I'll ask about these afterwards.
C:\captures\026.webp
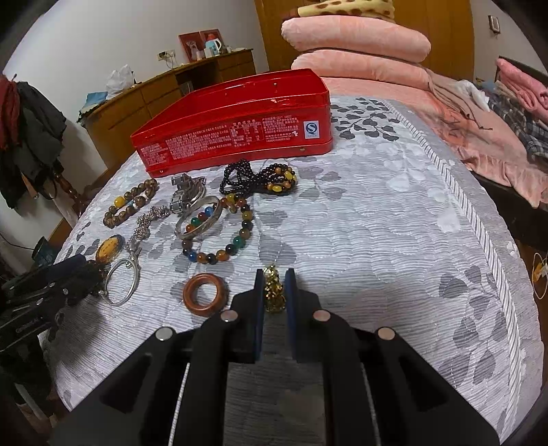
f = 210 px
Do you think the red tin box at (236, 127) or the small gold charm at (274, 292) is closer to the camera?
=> The small gold charm.
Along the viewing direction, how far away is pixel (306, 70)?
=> 12.3 inches.
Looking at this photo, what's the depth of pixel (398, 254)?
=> 4.9 inches.
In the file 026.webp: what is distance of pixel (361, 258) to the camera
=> 5.0 inches.
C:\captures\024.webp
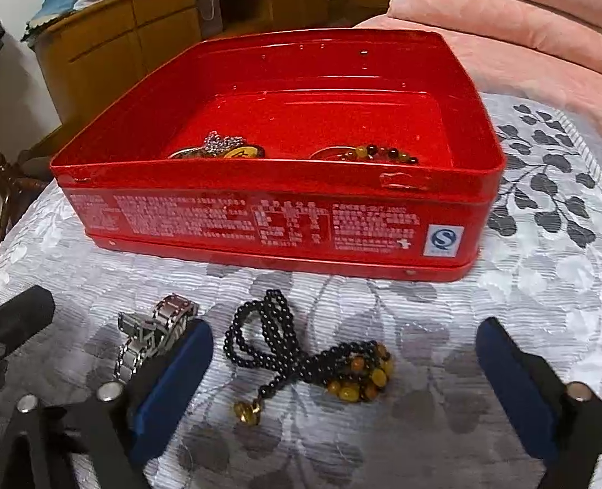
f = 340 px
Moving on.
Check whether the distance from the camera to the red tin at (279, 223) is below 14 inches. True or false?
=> True.
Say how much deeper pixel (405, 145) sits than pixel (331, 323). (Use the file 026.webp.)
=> 5.6 inches.
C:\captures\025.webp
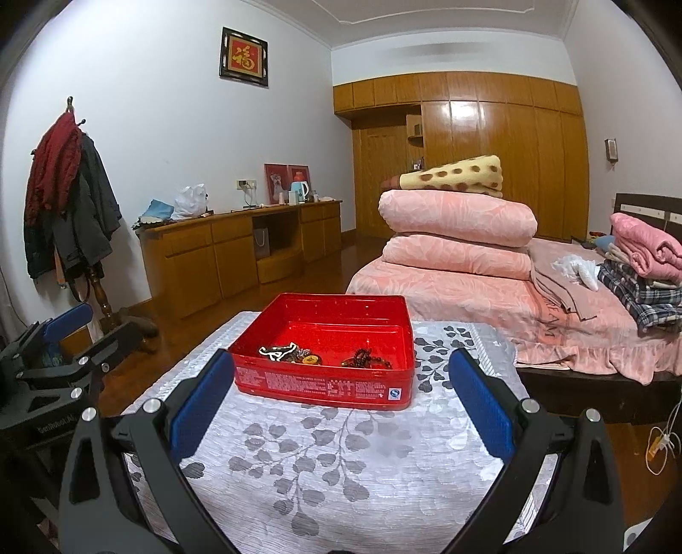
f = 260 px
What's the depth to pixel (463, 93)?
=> 96.9 inches.
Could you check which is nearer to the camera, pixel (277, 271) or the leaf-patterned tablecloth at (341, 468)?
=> The leaf-patterned tablecloth at (341, 468).
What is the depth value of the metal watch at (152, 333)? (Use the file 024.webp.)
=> 5.5 inches.
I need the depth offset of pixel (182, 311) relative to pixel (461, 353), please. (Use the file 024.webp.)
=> 1.0 inches.
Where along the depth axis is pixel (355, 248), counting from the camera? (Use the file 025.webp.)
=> 134.3 inches.
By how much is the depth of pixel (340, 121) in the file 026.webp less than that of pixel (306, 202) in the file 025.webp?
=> 90.8 inches.
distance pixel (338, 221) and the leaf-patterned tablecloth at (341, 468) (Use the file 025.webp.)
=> 115.9 inches.
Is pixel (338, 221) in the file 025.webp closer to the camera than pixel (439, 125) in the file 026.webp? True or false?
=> False.
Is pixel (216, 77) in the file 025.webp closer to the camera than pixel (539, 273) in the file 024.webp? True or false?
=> False.
